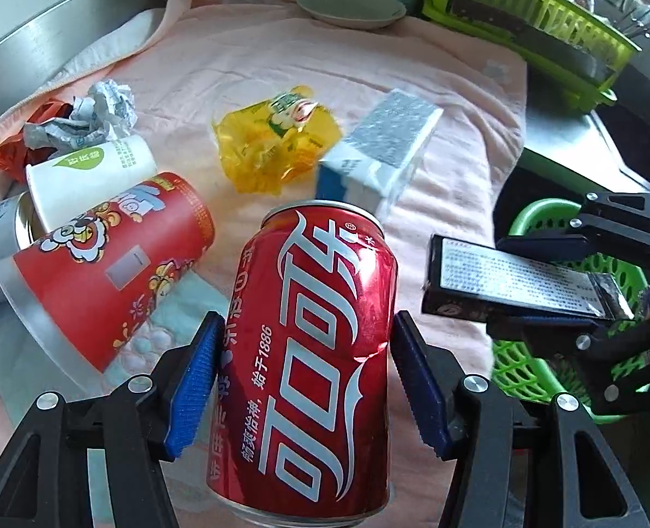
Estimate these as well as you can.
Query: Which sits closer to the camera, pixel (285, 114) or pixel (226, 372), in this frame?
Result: pixel (226, 372)
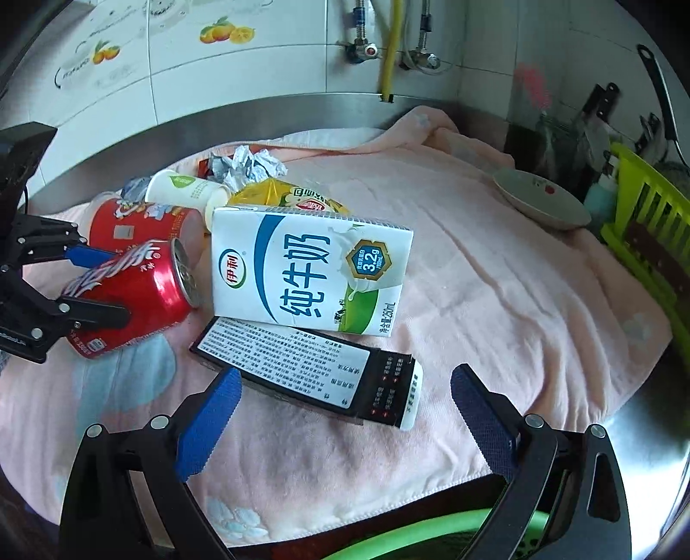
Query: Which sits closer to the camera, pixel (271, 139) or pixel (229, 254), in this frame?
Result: pixel (229, 254)
